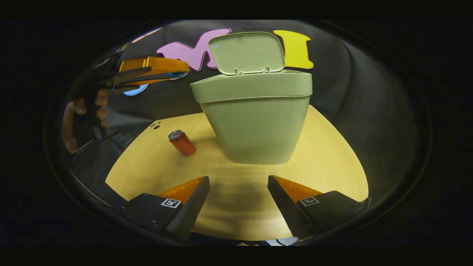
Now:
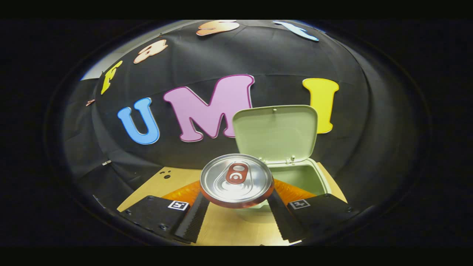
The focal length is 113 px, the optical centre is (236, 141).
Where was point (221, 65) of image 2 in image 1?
[206, 26]
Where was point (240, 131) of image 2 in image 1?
[215, 49]
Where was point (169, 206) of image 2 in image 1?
on the gripper
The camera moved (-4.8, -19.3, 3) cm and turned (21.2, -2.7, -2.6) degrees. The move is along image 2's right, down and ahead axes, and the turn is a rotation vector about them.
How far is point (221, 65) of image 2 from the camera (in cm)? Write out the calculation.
Same point in image 1: (206, 26)
Lens distortion: too large to triangulate
Depth ~ 27.5 cm
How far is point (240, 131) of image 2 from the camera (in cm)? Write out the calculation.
Same point in image 1: (215, 49)
Lens distortion: too large to triangulate
Depth ~ 27.5 cm
